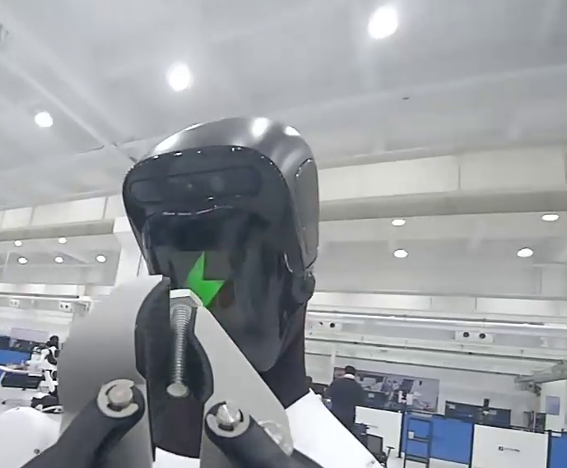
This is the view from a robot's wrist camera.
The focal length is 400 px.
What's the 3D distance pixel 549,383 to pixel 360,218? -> 169 in
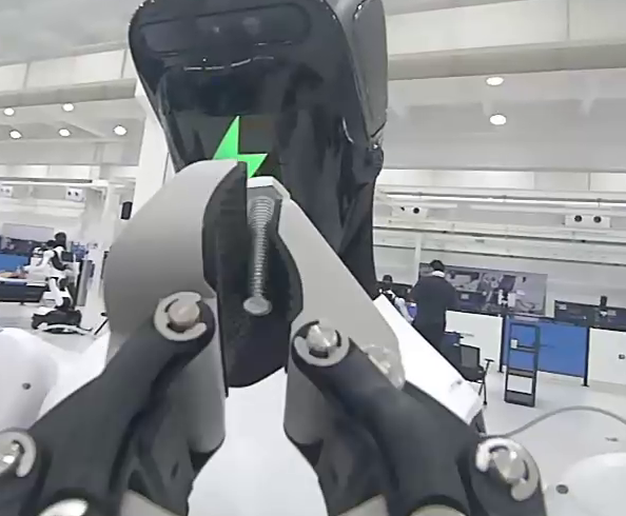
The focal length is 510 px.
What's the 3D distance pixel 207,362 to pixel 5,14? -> 293 in
